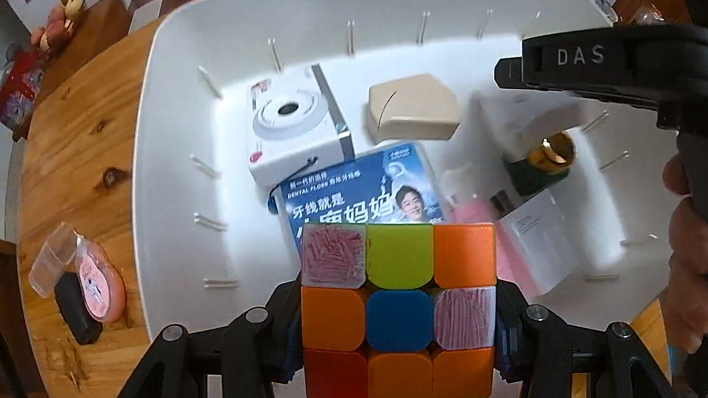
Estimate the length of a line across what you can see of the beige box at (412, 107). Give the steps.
True span ≈ 6.1 cm
Endpoints: (366, 110), (459, 105)
Apparent span = √((459 − 366)² + (110 − 105)²) = 93 px
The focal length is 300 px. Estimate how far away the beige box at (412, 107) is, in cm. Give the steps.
Depth = focal length × true span ÷ apparent span = 300 × 6.1 ÷ 93 = 19.7 cm
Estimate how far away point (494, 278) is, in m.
0.077
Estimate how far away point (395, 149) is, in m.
0.169
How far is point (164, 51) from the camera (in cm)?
12.7
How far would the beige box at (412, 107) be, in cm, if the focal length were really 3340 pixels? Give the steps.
Depth = focal length × true span ÷ apparent span = 3340 × 6.1 ÷ 93 = 219.1 cm
